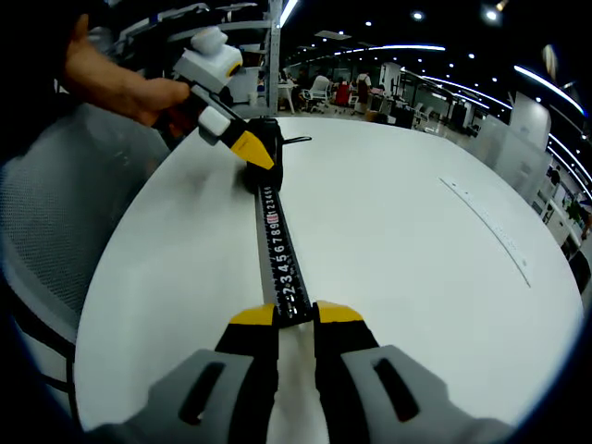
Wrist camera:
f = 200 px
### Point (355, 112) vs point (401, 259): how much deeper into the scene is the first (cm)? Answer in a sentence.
It's 378.9 centimetres farther away.

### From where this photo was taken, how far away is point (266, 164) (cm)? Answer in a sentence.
I'd say 21.2 centimetres.

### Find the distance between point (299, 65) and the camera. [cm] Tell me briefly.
438.0 centimetres.

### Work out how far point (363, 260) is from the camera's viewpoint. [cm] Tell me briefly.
Roughly 17.3 centimetres from the viewpoint.

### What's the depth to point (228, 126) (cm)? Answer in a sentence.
It's roughly 18.3 centimetres from the lens.

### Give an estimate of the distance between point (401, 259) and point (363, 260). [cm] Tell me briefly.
Looks like 4.3 centimetres.

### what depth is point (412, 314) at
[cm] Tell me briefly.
Approximately 12.9 centimetres.

